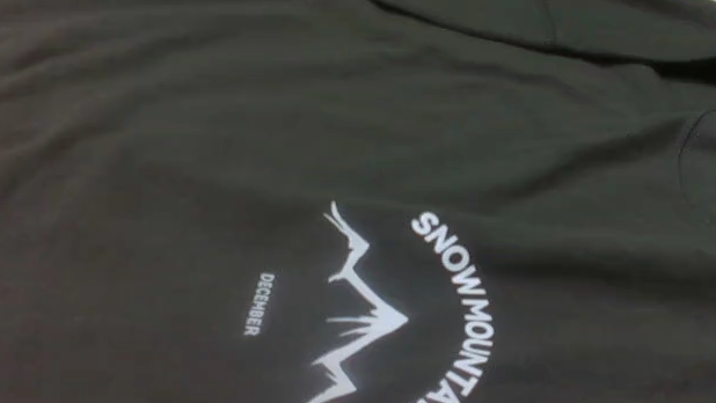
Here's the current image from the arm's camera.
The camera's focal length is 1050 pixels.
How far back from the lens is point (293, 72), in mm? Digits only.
435
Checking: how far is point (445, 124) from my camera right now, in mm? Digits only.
418
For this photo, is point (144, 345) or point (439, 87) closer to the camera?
point (144, 345)
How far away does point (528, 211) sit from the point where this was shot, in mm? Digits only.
378
